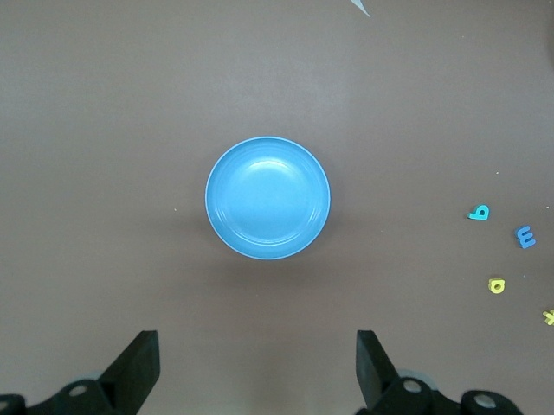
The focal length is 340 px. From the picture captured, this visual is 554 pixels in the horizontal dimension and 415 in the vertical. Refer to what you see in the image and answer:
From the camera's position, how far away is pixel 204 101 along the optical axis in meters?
0.53

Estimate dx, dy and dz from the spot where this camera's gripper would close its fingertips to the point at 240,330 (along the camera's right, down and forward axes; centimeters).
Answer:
(-6.0, 15.2, 43.6)

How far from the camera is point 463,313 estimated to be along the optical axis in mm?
602

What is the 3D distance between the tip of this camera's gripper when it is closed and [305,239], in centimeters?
38.8

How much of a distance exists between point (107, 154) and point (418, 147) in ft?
1.65

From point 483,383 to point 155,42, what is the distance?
82.9 cm

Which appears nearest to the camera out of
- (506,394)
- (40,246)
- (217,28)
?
(217,28)

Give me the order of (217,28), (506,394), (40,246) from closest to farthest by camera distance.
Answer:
1. (217,28)
2. (40,246)
3. (506,394)

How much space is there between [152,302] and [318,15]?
1.783 feet

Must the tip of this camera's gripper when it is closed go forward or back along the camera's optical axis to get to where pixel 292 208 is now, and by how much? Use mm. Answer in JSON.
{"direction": "forward", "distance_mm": 388}

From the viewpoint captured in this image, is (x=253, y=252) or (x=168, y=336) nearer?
(x=253, y=252)

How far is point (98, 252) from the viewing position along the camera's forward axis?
22.37 inches

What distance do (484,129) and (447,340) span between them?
378 mm

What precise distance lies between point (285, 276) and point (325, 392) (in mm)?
246

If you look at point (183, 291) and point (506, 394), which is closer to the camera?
point (183, 291)

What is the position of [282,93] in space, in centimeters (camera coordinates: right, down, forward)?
(0.5, -18.4, 52.5)

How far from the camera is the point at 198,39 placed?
50.8 cm

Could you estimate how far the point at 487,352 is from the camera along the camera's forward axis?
0.62 m

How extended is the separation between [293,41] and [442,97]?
0.25 m

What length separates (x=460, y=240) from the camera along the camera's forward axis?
57.5 centimetres

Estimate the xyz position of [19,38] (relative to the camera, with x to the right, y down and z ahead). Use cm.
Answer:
(-39.2, -26.1, 50.4)

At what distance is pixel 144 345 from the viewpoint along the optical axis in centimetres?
13.5

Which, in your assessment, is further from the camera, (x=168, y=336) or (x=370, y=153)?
(x=168, y=336)

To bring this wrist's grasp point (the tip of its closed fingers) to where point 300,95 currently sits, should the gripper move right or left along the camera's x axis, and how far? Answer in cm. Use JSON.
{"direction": "right", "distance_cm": 4.3}

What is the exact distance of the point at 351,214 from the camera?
0.56 metres

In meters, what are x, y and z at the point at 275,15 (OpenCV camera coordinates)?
(-0.006, -0.296, 0.505)

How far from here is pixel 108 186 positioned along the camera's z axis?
0.55 meters
